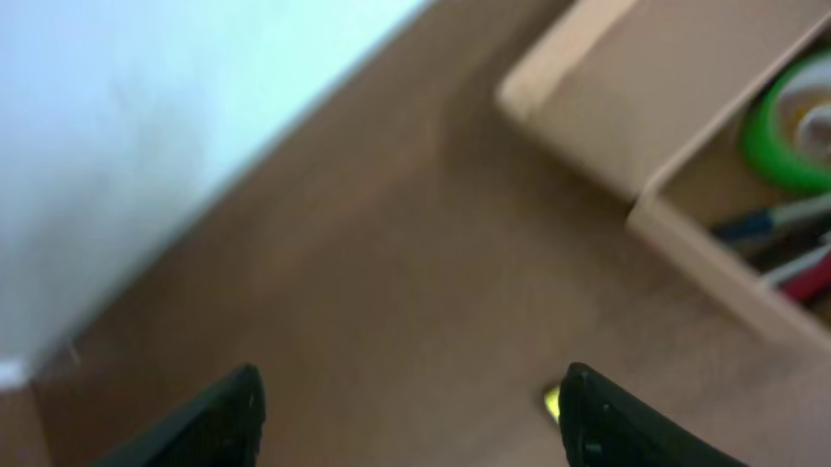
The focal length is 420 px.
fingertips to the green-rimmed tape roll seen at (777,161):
36 cm
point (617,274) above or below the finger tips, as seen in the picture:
above
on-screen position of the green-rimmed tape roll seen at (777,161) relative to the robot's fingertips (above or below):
above
